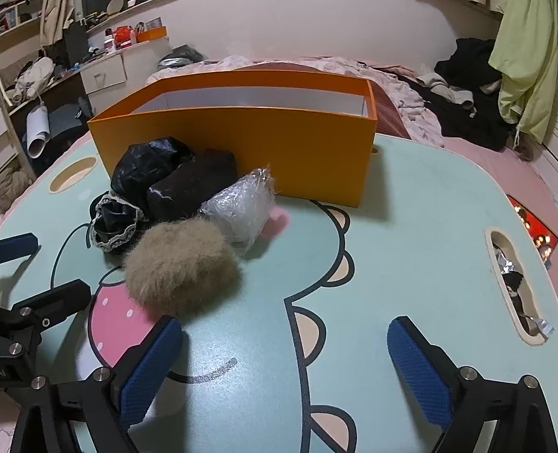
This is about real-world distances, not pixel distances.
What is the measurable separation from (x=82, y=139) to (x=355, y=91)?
1024mm

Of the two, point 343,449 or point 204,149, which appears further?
point 204,149

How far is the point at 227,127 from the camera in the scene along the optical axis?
0.150m

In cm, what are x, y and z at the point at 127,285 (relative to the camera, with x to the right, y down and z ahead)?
(-6.9, 2.6, 10.2)

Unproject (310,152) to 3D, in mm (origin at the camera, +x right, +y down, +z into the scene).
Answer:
(19, -45, 150)

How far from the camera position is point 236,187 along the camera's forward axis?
0.134 m

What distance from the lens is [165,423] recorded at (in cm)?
7.7

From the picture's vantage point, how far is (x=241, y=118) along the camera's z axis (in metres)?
0.143

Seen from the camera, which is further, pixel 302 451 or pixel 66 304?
pixel 66 304

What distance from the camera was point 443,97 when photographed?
2.732 ft

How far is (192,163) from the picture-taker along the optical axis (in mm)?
145

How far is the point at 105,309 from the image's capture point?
0.116 meters

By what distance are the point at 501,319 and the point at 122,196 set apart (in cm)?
24.5

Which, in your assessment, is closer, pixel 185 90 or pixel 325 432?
pixel 325 432

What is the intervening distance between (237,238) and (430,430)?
0.133m

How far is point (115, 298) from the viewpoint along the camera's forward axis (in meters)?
0.122

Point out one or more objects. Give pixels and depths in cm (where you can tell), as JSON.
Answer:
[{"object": "orange open-top box", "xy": [243, 150], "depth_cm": 16.0}, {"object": "clear plastic packet", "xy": [243, 211]}, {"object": "fluffy tan ball", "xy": [182, 268], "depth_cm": 10.3}, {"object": "black lace-trimmed cloth", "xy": [115, 221]}]

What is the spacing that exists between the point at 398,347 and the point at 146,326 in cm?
11.8
